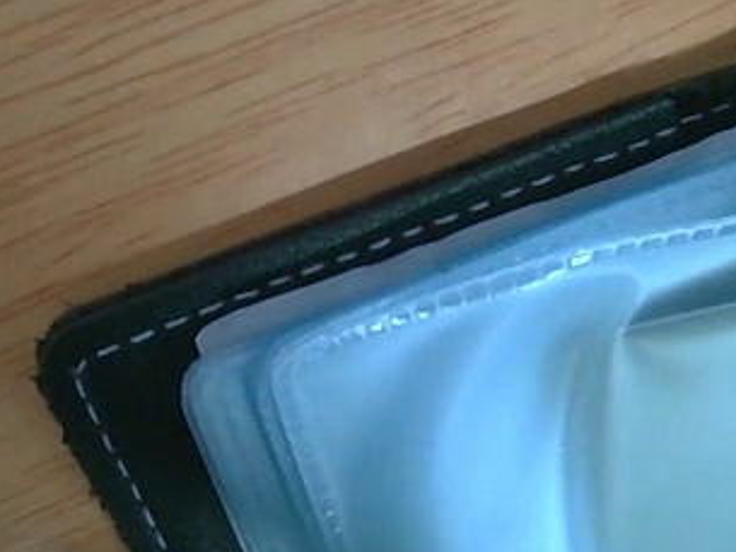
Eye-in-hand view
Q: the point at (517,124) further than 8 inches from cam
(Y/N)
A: N.
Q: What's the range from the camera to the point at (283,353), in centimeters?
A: The point at (283,353) sits about 8 centimeters away.
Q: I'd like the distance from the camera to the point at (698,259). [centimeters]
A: Close to 8 centimeters.
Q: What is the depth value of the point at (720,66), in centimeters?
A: Close to 9 centimeters.
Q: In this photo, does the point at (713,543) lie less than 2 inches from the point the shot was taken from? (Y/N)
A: N.
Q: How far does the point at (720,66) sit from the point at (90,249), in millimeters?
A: Straight line: 57 millimeters.
